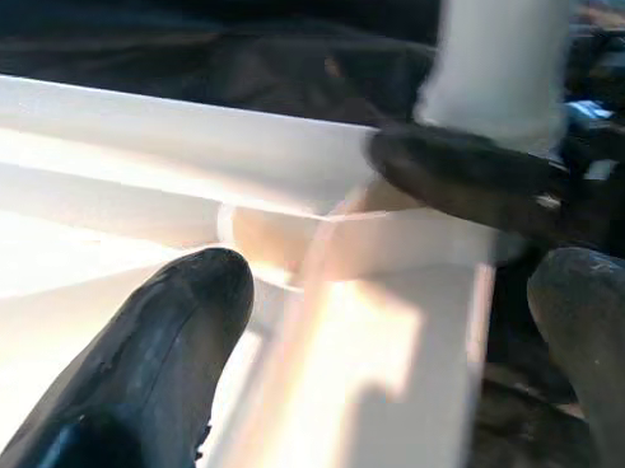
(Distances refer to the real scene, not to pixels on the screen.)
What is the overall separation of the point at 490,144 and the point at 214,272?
89mm

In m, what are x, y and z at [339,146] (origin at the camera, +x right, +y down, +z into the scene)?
(0.010, -0.030, 0.174)

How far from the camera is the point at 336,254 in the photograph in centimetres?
16.2

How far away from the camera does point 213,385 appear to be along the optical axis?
0.09 metres

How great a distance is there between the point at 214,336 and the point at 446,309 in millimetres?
90

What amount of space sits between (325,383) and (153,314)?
0.271 ft

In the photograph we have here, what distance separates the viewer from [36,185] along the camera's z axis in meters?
0.19

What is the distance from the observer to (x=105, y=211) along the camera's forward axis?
0.600ft

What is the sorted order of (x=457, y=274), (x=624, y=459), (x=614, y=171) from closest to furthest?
(x=624, y=459), (x=614, y=171), (x=457, y=274)

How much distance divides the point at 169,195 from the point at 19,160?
0.237 ft

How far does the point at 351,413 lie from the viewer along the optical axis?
137 millimetres

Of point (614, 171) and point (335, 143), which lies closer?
point (614, 171)

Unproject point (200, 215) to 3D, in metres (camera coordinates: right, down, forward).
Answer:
(-0.037, -0.006, 0.174)

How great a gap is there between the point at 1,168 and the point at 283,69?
0.452 feet

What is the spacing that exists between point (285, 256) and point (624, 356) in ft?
0.37

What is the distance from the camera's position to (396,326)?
15.2 cm

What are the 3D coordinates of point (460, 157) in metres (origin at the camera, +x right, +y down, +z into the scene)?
(0.042, -0.021, 0.140)

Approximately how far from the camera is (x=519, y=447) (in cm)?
13.6

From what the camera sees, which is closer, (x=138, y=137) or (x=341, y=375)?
(x=341, y=375)

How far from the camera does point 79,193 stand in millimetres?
185

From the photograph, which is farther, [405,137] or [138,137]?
[138,137]

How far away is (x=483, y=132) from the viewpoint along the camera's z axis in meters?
0.14

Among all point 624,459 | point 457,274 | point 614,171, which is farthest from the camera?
point 457,274
